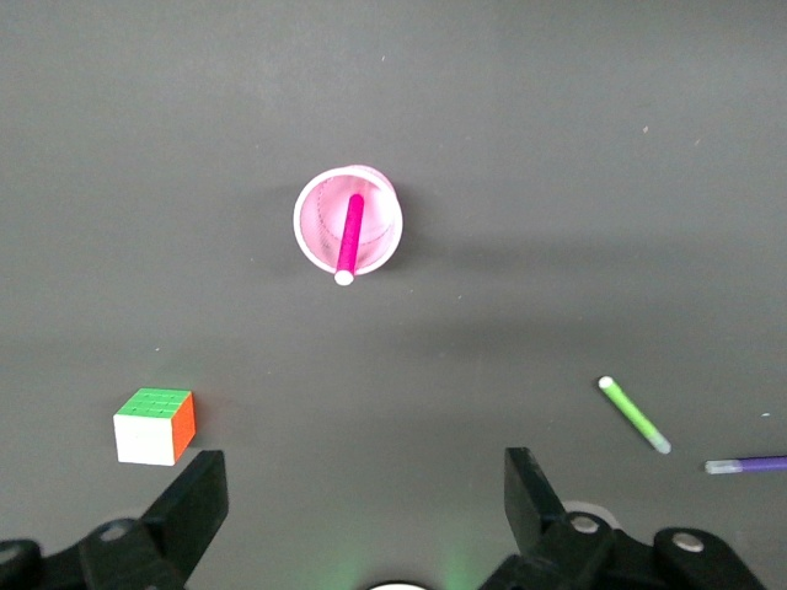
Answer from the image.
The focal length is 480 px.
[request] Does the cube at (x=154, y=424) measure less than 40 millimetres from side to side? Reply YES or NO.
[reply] NO
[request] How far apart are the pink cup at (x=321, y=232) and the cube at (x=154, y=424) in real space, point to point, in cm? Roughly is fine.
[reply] 27 centimetres
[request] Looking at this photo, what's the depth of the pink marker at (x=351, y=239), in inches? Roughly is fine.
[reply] 16 inches
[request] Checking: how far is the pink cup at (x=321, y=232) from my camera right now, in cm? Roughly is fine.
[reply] 47 centimetres
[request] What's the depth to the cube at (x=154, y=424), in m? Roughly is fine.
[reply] 0.51 metres
